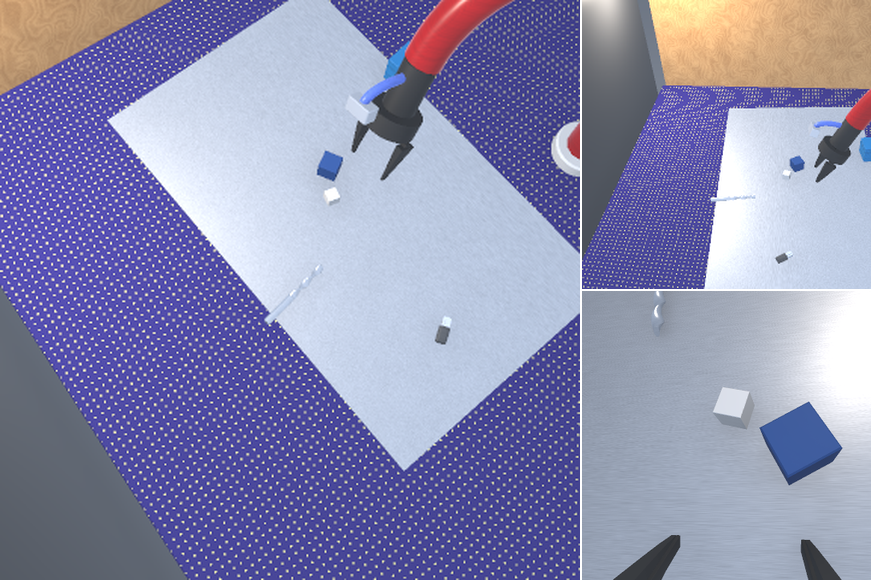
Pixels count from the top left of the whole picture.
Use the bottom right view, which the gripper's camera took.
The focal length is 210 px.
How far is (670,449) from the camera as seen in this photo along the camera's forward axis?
0.502ft

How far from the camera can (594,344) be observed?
0.728ft

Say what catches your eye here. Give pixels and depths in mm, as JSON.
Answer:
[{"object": "block", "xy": [734, 407], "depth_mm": 127}, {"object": "cube", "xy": [800, 443], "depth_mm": 96}]

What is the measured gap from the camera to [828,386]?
0.133 metres

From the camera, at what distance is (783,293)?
6.91 inches

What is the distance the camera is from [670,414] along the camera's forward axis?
165 mm

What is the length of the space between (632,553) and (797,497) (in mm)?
105

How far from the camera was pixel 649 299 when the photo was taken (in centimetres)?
22.5

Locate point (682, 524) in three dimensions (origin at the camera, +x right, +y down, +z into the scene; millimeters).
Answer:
(-26, 54, 132)

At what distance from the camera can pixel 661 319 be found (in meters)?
0.200

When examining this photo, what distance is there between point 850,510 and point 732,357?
0.448 ft

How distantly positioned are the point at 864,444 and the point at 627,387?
0.186m

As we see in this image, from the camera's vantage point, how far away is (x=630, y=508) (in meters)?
0.146

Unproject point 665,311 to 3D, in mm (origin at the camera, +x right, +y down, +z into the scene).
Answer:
(-56, -119, 211)
